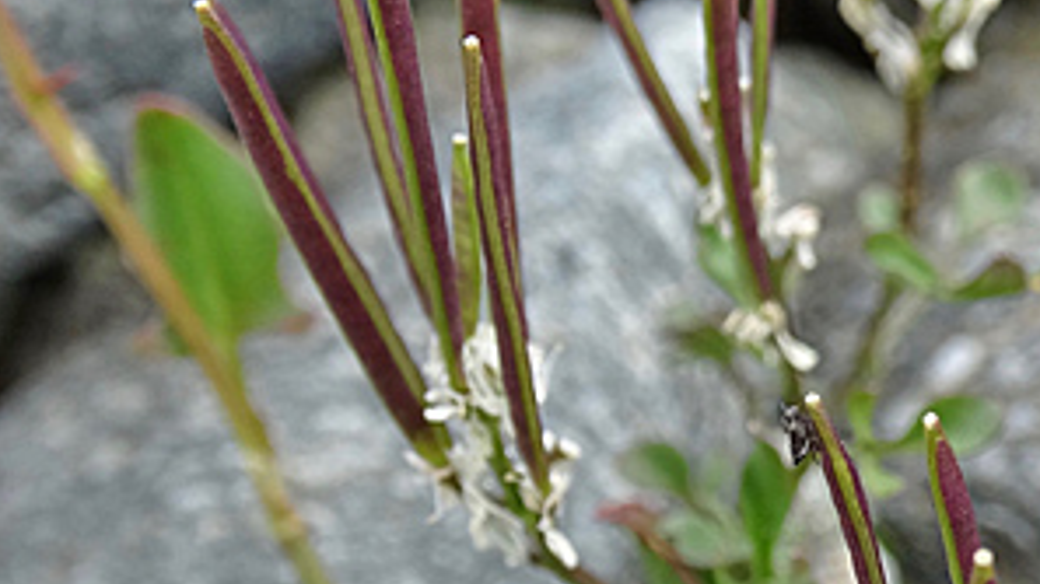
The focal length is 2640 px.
Out of pixel column 320, row 106 and pixel column 957, row 319, which is closer in?
=> pixel column 957, row 319
If you measured straight from pixel column 309, row 452 to the green leaf seen at column 208, row 218 with a ruler, what would you get, in millimetres?
=> 30
Say the depth of the green leaf seen at column 208, row 218. Give it in millimetres.
=> 194
Pixel column 446, row 547 — depth, in millimetres?
=> 212
Estimate the camera's range to pixel column 309, row 452. Give it in millimetres.
=> 218
